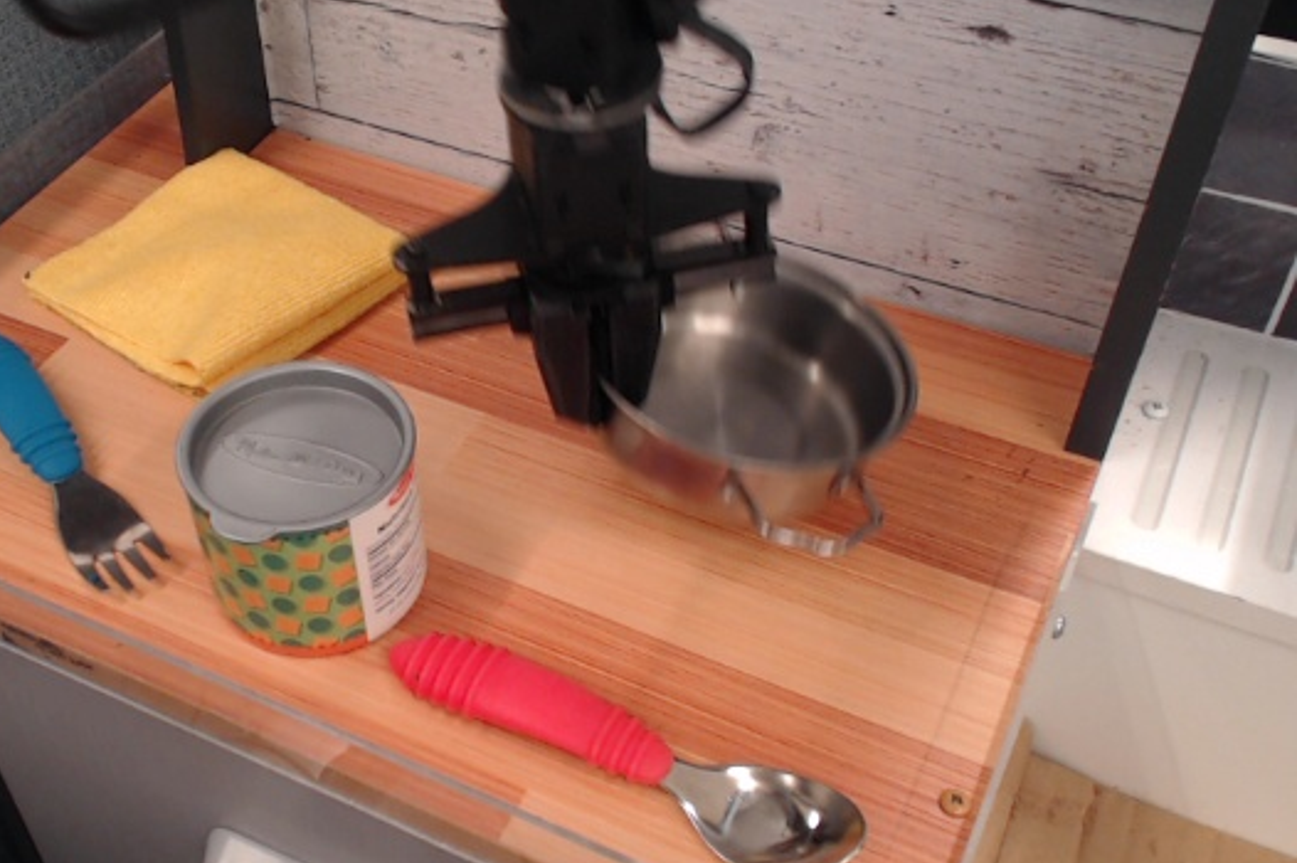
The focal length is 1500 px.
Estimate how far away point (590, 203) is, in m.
0.377
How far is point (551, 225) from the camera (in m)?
0.379
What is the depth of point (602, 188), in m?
0.374
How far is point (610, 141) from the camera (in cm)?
36.4
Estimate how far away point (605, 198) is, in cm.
37.6
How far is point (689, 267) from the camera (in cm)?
40.6
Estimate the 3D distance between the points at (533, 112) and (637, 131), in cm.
2.8
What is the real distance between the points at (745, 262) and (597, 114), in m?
0.079
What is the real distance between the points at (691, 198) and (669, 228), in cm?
1.4
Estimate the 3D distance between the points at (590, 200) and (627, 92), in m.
0.032
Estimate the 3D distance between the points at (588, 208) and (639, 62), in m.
0.039
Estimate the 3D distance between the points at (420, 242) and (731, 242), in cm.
8.6
